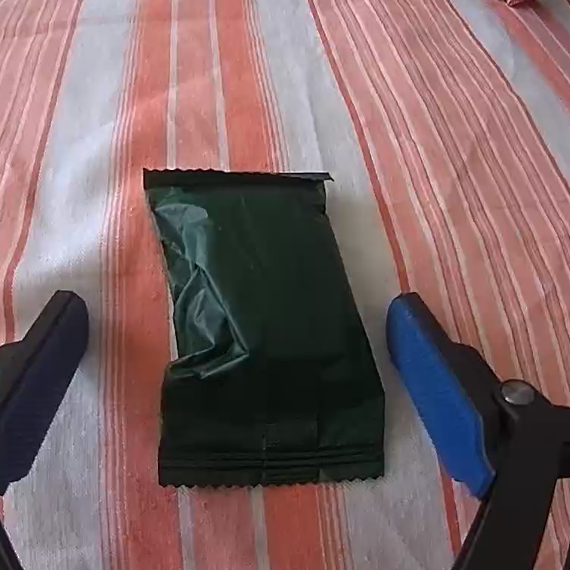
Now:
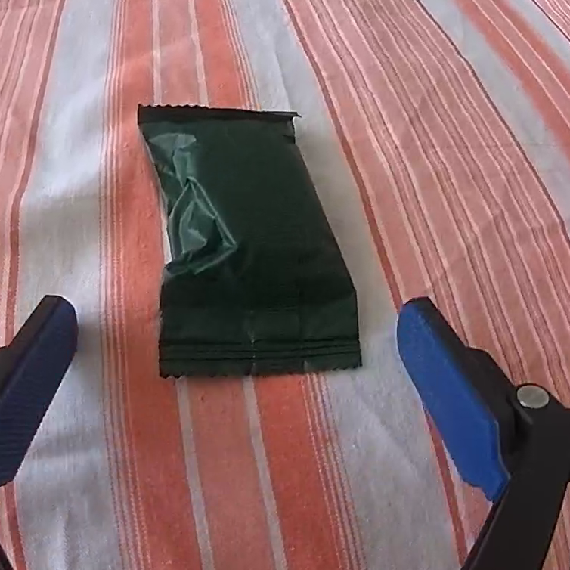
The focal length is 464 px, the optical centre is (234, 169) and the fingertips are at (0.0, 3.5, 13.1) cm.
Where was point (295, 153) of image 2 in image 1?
[324, 226]
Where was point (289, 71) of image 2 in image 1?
[322, 115]
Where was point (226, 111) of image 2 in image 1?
[245, 175]
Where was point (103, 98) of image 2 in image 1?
[110, 149]
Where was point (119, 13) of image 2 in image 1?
[134, 45]
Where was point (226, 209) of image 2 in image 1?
[239, 304]
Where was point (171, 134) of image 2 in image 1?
[181, 205]
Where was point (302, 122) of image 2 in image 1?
[335, 183]
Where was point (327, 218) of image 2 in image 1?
[357, 305]
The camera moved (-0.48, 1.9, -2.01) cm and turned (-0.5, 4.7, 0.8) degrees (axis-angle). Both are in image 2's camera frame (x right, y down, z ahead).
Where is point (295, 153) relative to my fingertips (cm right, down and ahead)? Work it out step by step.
Match in image 1: (324, 226)
Lens distortion: small
Without the rotation = (324, 226) rotated by (0.5, -4.7, -0.8) degrees = (286, 220)
Parallax in y = 220 - 153 = 67 px
Pixels from centre = 220 - 169 = 51 px
Depth = (focal length * move down - pixels from centre * move ahead) / parallax = (464 * 1.9 - 51 * (-2.01)) / 67 = (881.6 - (-102.51)) / 67 = 984.11 / 67 = 14.7 cm
Right of the camera = (x - centre x) * depth / focal length = (295 - 234) * 14.7 / 464 = 1.9 cm
Down from the camera = (y - centre y) * depth / focal length = (153 - 169) * 14.7 / 464 = -0.5 cm
Offset = (right, down, depth) - fingertips = (1.9, -0.5, 14.7) - (0.0, 3.5, 13.1) = (1.9, -4.0, 1.6) cm
Between the fingers? no
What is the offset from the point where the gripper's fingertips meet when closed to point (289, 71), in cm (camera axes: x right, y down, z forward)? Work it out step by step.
Match in image 1: (322, 115)
Lens distortion: small
Without the rotation = (322, 115) rotated by (0.5, -4.7, -0.8) degrees = (282, 111)
Parallax in y = 111 - 71 = 40 px
Pixels from centre = 111 - 169 = -58 px
Depth = (focal length * move down - pixels from centre * move ahead) / parallax = (464 * 1.9 - (-58) * (-2.01)) / 40 = (881.6 - 116.58) / 40 = 765.02 / 40 = 19.1 cm
Right of the camera = (x - centre x) * depth / focal length = (289 - 234) * 19.1 / 464 = 2.3 cm
Down from the camera = (y - centre y) * depth / focal length = (71 - 169) * 19.1 / 464 = -4.0 cm
Offset = (right, down, depth) - fingertips = (2.3, -4.0, 19.1) - (0.0, 3.5, 13.1) = (2.3, -7.5, 6.0) cm
Between the fingers? no
